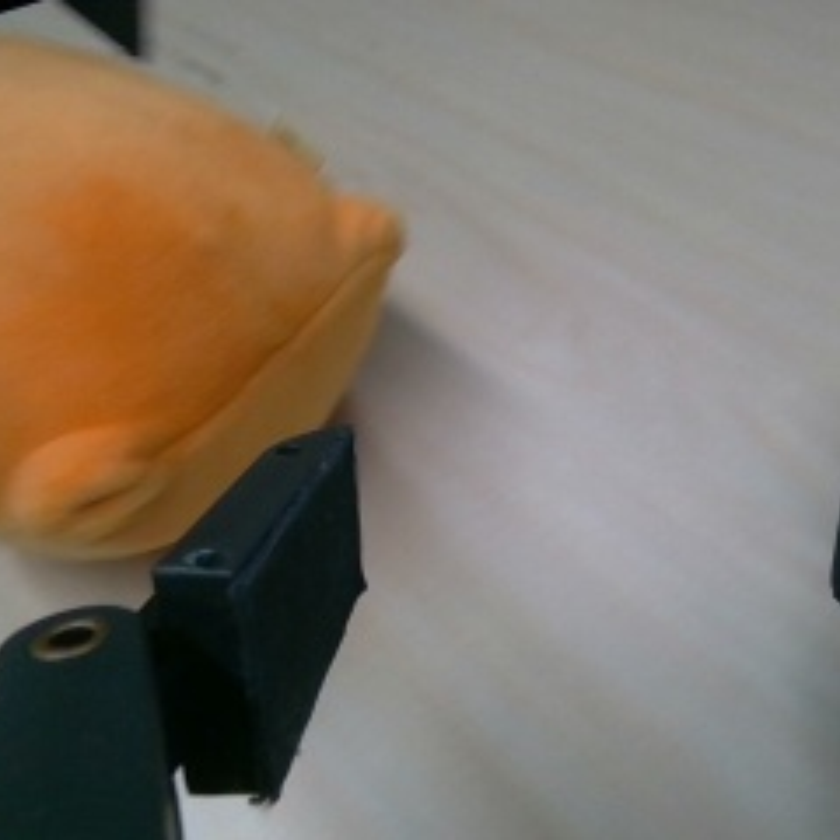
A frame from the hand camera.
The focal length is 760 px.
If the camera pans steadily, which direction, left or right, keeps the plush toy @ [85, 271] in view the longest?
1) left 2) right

1

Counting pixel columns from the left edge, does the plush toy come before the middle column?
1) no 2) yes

2

